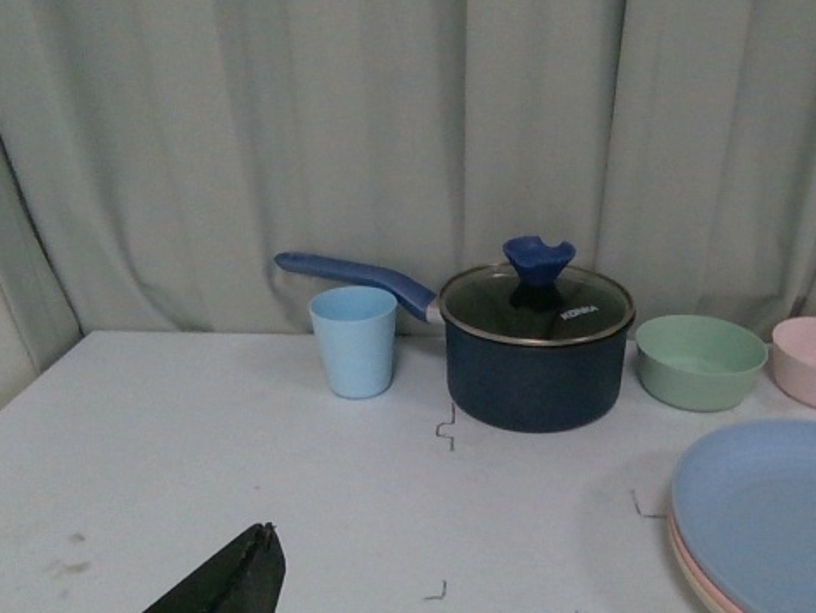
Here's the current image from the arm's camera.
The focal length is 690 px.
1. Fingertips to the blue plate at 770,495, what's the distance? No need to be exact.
around 0.44 m
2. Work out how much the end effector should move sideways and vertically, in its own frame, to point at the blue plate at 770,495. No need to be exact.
0.20 m to the right / 0.24 m down
